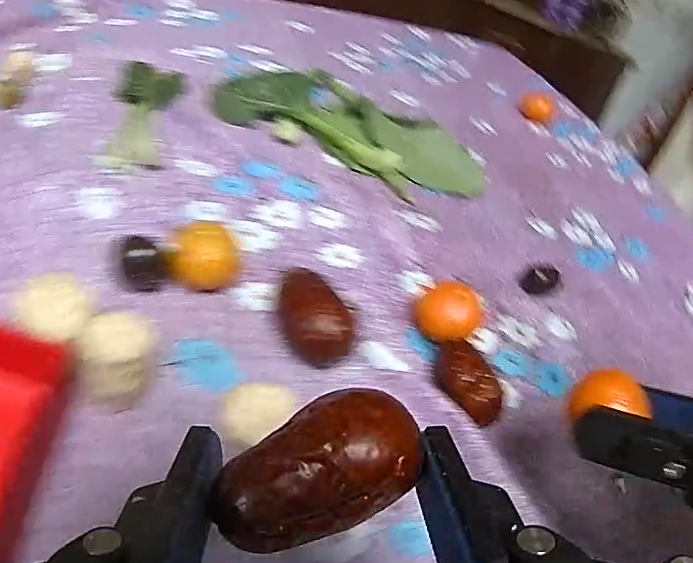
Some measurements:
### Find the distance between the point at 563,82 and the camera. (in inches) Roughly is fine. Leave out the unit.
58

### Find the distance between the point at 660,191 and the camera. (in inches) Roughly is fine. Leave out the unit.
20

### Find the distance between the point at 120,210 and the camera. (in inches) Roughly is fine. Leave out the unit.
10

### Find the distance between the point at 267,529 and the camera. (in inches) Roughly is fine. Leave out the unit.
4

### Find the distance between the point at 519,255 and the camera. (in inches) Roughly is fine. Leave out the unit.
13

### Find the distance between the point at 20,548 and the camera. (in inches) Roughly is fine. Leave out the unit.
5

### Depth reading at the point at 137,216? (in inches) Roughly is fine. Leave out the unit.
10

